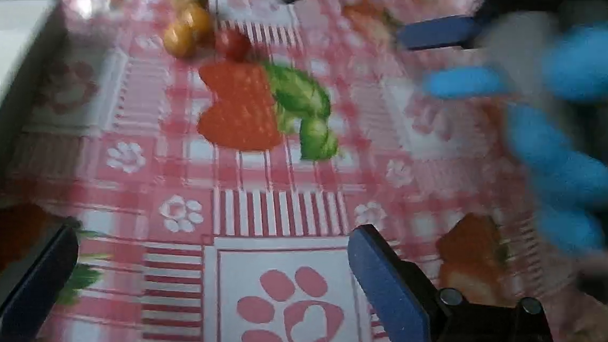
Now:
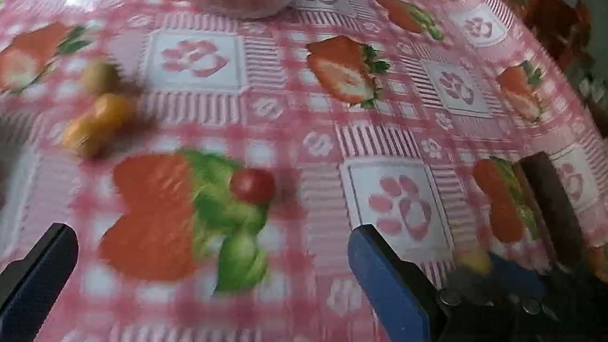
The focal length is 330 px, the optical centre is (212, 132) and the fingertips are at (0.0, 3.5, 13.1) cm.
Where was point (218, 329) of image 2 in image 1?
[308, 190]
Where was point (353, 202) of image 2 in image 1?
[392, 108]
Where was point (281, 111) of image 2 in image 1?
[328, 43]
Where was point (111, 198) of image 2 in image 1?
[205, 87]
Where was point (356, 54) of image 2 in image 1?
[378, 12]
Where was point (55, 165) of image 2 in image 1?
[145, 64]
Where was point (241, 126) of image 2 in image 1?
[299, 49]
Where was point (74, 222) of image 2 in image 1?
[172, 105]
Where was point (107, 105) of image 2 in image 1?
[195, 17]
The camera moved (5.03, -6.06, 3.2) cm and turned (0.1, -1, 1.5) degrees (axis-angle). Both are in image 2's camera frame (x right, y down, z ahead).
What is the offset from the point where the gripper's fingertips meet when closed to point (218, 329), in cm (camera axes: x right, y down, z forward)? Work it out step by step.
Same point in image 1: (308, 190)
Lens distortion: too large to triangulate
Estimated depth ≈ 13.0 cm
Right of the camera ≈ 0.3 cm
Down from the camera ≈ 9.0 cm
From the fingertips = (right, down, depth) - fingertips = (0.3, 9.0, 13.0) - (0.0, 3.5, 13.1) = (0.3, 5.5, -0.1) cm
Between the fingers? no
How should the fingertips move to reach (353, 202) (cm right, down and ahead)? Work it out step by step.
Same point in image 1: (392, 108)
Lens distortion: too large to triangulate
Estimated depth ≈ 17.5 cm
Right of the camera ≈ 8.1 cm
Down from the camera ≈ 4.1 cm
From the fingertips = (right, down, depth) - fingertips = (8.1, 4.1, 17.5) - (0.0, 3.5, 13.1) = (8.1, 0.6, 4.4) cm
Between the fingers? no
